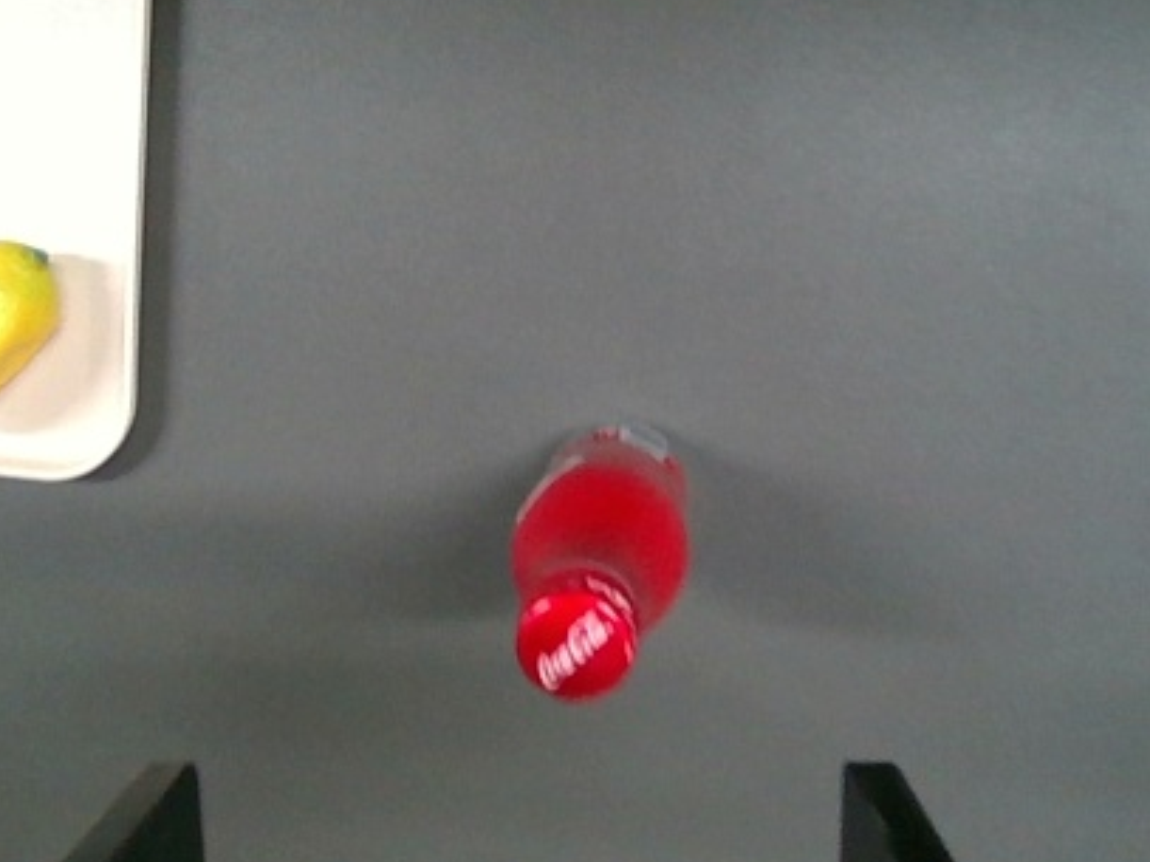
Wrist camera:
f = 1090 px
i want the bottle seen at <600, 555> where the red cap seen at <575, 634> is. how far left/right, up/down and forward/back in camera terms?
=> Left: 0.6 cm; down: 1.5 cm; back: 2.5 cm
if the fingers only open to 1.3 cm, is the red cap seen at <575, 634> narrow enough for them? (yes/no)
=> No
